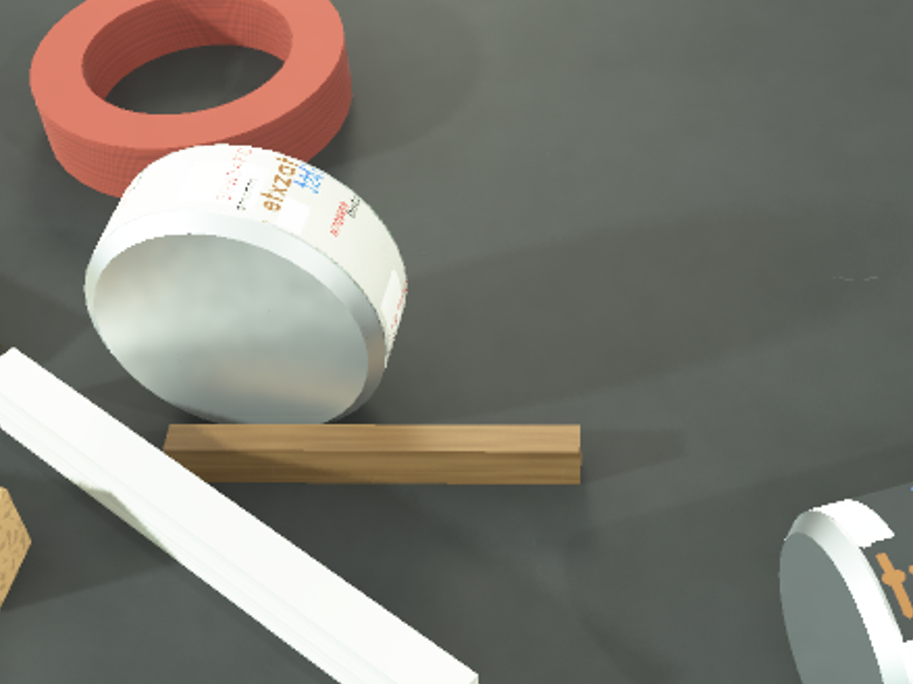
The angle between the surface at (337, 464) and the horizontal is 90°.
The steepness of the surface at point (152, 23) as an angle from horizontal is 90°.
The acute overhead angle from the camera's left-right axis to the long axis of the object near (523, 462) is 4°.
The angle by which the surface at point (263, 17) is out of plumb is 0°.
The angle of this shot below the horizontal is 46°.
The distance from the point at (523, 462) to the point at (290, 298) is 7.9 cm.
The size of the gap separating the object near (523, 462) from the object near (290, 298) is 0.3 cm.
